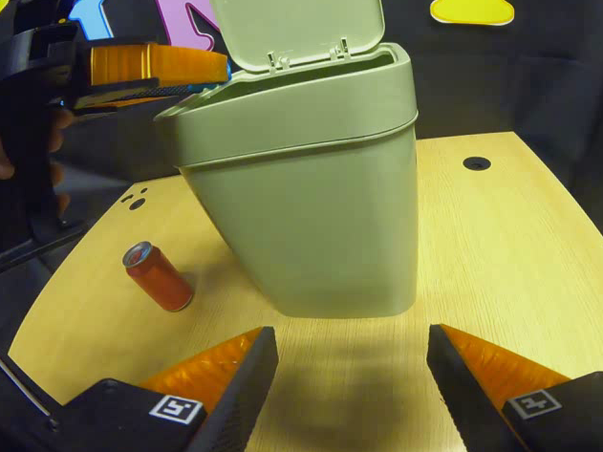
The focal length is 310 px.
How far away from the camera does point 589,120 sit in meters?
0.43

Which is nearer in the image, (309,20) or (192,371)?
(192,371)

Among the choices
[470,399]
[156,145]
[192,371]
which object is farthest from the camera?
[156,145]

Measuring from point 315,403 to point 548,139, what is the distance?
751 millimetres

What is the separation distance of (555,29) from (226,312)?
0.81m

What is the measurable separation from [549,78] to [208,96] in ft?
2.09

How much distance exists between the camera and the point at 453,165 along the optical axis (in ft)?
1.75

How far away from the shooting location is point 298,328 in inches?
14.44

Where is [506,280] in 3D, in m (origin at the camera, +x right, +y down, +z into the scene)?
(0.252, 0.083, 0.318)

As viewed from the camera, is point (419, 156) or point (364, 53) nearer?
point (364, 53)

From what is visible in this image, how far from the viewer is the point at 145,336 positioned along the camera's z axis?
0.42 metres

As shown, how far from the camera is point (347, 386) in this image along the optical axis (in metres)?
0.29

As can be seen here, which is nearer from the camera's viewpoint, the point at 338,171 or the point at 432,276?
the point at 338,171

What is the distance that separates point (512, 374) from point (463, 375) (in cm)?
2.0

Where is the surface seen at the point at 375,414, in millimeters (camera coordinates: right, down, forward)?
(64, 218, 251)

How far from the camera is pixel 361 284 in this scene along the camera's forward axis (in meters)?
0.30

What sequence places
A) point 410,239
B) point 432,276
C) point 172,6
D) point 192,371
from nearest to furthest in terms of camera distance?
point 192,371 → point 410,239 → point 432,276 → point 172,6

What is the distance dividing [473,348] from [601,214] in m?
0.77

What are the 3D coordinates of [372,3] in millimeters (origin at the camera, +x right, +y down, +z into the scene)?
(68, -282, 253)

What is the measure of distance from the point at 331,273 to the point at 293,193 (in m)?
0.11

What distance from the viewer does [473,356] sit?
10.3cm

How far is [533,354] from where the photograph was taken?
232mm

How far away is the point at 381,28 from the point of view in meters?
0.28
